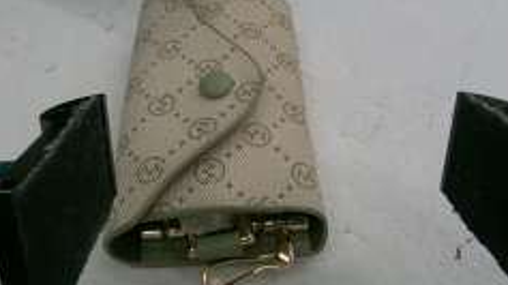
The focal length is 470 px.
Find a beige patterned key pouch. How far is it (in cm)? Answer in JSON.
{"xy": [217, 206], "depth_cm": 12.3}
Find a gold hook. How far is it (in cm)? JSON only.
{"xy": [277, 260], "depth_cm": 13.4}
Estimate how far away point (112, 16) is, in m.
0.216
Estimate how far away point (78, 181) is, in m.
0.087
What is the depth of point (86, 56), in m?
0.198
